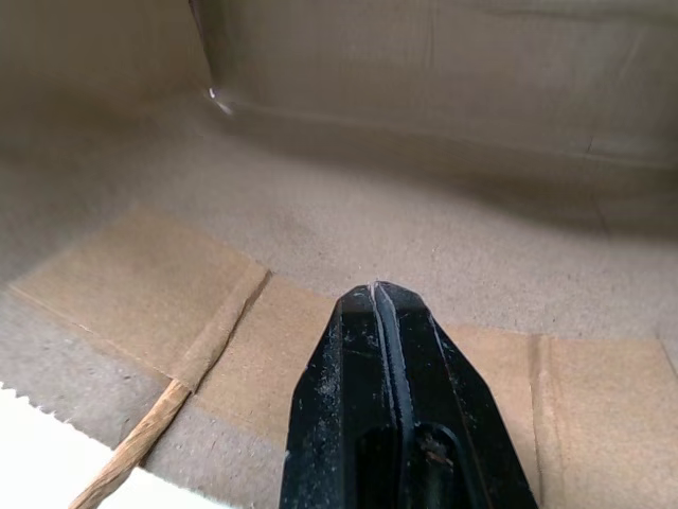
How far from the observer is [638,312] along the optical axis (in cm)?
13.7

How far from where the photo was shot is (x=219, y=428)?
101mm

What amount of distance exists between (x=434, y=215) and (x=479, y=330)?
0.066 m

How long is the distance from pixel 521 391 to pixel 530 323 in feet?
0.097

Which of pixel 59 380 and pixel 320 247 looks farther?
pixel 320 247

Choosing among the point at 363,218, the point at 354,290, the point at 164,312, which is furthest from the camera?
the point at 363,218

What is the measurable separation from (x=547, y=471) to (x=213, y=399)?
0.268 ft

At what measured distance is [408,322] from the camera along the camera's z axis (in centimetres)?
7.7

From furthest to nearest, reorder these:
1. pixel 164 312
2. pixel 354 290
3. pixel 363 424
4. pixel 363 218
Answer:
pixel 363 218
pixel 164 312
pixel 354 290
pixel 363 424

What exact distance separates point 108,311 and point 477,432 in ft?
0.362

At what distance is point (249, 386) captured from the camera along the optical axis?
0.363 ft

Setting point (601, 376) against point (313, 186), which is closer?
point (601, 376)

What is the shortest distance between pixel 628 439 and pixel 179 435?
109 millimetres

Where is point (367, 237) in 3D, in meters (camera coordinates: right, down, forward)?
(0.014, -0.007, 0.171)

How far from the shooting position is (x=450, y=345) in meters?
0.073

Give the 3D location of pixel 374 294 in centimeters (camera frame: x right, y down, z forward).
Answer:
(0.9, 0.9, 9.0)

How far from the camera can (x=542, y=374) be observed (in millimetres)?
118

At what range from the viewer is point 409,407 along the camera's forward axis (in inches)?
2.44

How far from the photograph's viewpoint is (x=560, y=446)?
0.099 m

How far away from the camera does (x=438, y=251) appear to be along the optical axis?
0.165 meters

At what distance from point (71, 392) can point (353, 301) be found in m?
0.078

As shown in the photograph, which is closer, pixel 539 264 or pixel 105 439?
pixel 105 439

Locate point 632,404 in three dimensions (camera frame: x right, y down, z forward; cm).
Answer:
(7.8, 3.9, 10.8)
